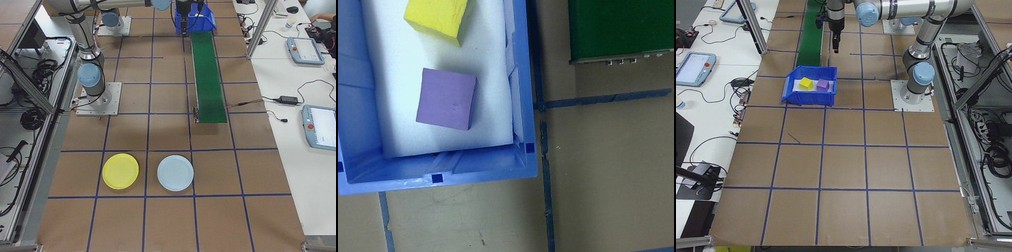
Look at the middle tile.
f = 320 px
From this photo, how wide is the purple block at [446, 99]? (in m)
0.057 meters.

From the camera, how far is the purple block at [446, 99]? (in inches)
13.6 inches.

